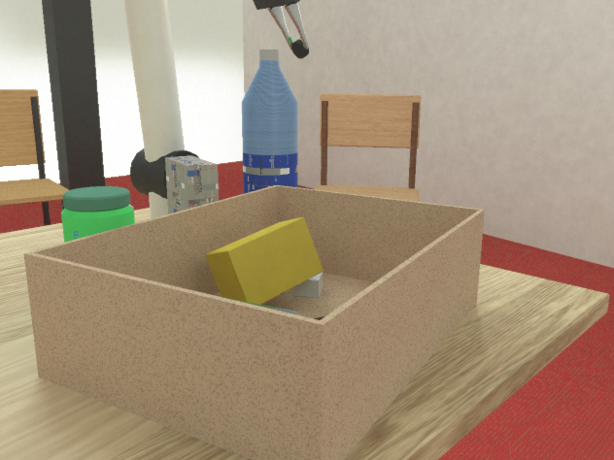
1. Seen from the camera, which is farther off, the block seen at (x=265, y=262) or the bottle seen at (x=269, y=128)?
I think the bottle.
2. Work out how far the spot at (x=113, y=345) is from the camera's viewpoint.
Somewhere near 492 mm.
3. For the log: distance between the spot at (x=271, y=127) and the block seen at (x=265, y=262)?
The distance is about 295 mm.
